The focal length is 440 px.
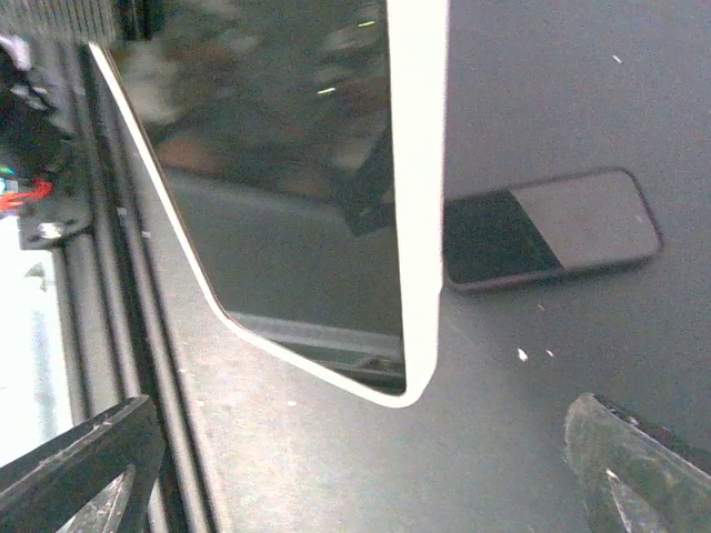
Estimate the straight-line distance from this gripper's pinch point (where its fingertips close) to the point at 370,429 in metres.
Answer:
0.210

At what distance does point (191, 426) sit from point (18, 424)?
147 millimetres

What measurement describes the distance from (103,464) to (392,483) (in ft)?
0.796

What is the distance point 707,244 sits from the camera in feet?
0.974

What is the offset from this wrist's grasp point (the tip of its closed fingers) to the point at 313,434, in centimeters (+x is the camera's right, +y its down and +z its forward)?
(-2.8, 8.1, 20.1)

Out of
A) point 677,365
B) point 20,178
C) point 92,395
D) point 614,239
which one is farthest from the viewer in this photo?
point 20,178

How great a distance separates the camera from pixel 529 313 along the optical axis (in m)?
0.301

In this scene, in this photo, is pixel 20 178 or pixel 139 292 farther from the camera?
pixel 20 178

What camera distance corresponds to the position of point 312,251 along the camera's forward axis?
103mm

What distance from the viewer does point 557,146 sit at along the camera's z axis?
0.344 metres

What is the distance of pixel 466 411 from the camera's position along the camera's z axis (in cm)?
28.6

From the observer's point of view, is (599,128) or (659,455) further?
(599,128)

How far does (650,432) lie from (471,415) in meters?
0.226

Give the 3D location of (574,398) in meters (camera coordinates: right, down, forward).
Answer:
(0.144, 0.084, 0.277)

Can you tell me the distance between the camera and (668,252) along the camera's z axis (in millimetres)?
300

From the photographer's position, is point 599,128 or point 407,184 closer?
point 407,184

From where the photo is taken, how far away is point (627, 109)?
13.60 inches

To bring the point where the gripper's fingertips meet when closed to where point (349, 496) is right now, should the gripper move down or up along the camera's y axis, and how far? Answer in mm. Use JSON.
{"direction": "down", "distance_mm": 115}

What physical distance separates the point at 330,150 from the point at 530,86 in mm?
356

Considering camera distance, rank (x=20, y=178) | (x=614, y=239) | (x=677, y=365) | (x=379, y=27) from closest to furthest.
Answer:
(x=379, y=27) < (x=677, y=365) < (x=614, y=239) < (x=20, y=178)

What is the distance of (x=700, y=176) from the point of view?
0.315 m

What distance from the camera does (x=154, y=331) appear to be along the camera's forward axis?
0.345m

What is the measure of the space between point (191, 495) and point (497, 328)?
0.787 feet

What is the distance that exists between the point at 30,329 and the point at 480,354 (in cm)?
36.8

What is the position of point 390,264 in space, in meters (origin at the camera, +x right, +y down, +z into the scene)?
(0.008, -0.001, 0.084)

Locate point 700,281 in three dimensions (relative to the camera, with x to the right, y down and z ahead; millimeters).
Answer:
(235, 9, 289)

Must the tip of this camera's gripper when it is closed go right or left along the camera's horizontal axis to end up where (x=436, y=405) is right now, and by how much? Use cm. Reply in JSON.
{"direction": "right", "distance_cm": 5.4}
